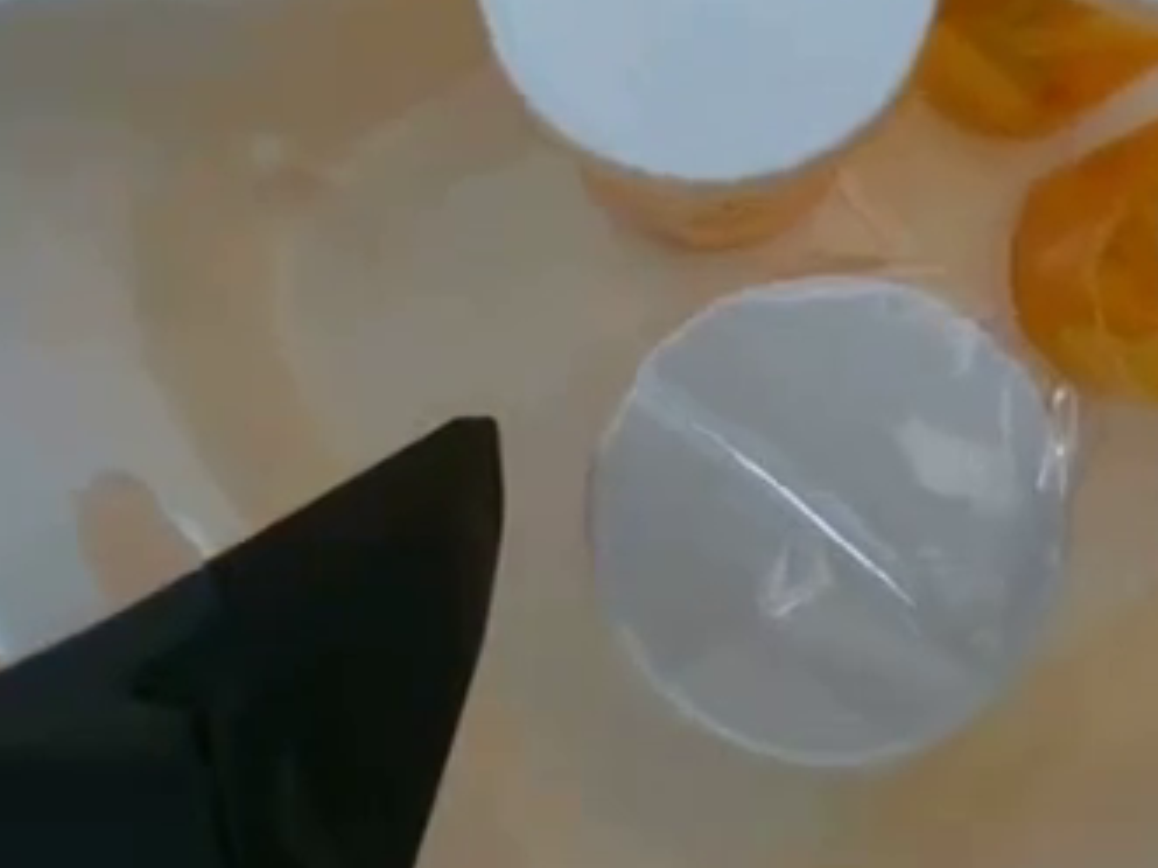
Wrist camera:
- What is the depth value of the round white cap at x=830, y=470? Round it.
- 4 inches.
- Give me the width of the round white cap at x=830, y=470, please. Round it.
- 2 inches.
